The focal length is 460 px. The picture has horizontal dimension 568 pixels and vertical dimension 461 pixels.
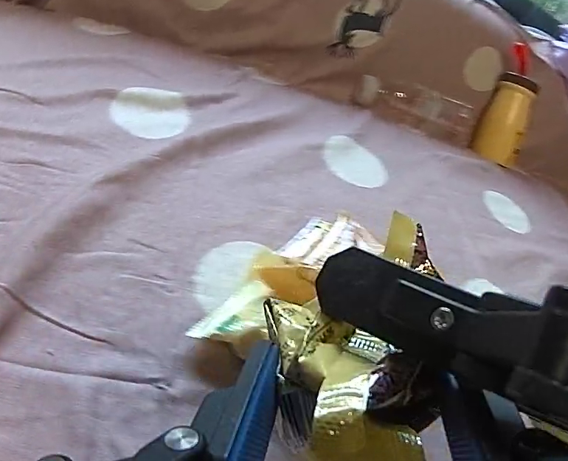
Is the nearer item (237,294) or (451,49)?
(237,294)

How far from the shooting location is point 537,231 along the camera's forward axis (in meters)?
0.48

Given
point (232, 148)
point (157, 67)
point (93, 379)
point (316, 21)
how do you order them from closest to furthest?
point (93, 379) < point (232, 148) < point (157, 67) < point (316, 21)

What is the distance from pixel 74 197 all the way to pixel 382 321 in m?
0.23

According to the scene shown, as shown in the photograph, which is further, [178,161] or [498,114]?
[498,114]

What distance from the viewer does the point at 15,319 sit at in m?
0.20

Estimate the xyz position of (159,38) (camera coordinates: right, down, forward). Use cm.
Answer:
(-15.3, -22.2, 48.6)

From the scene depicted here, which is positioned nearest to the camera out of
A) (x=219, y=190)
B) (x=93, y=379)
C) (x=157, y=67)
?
(x=93, y=379)

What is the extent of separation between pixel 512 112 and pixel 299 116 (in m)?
0.34

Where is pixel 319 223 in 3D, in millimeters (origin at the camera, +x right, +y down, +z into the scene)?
(25, -5, 320)

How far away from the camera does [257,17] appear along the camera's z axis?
51.1 cm

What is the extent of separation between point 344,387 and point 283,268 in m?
0.14

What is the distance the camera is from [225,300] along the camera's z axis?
0.855 ft

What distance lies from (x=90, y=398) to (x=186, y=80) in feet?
1.03

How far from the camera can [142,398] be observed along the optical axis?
7.81 inches

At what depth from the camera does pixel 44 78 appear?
329 mm

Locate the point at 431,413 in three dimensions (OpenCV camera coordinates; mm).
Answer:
(35, 46, 102)

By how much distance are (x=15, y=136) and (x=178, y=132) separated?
0.426 ft

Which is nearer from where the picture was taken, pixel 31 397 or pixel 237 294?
pixel 31 397

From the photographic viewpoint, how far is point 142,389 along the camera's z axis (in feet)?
0.66

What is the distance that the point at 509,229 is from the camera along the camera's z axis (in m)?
0.46

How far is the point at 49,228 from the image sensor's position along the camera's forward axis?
9.38 inches

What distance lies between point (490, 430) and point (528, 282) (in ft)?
1.22
